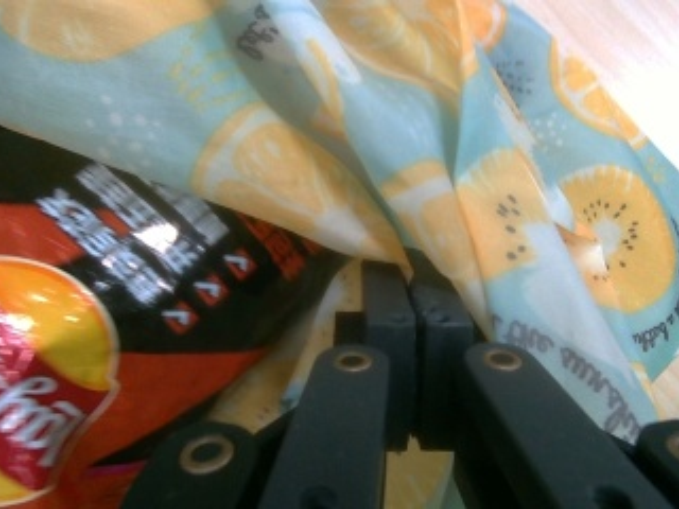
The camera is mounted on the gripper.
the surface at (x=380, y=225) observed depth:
94mm
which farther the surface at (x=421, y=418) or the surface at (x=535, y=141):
The surface at (x=535, y=141)
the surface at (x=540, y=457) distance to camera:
51mm
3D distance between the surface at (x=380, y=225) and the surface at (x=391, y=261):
8mm
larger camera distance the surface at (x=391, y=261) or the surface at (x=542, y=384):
The surface at (x=391, y=261)
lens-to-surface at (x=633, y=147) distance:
151mm
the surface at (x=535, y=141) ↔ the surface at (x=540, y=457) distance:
122mm
